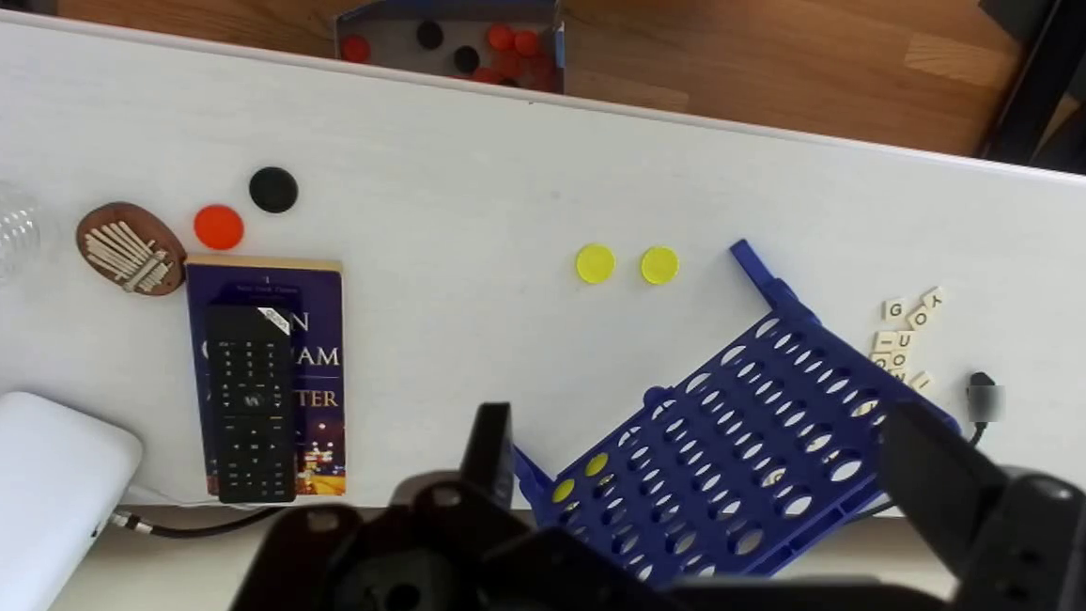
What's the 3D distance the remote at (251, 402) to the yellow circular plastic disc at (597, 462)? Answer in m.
0.271m.
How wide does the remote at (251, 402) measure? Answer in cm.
6.2cm.
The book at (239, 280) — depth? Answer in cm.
51.7cm.
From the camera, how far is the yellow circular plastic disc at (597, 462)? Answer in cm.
54.0cm.
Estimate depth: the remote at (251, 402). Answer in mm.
531mm.
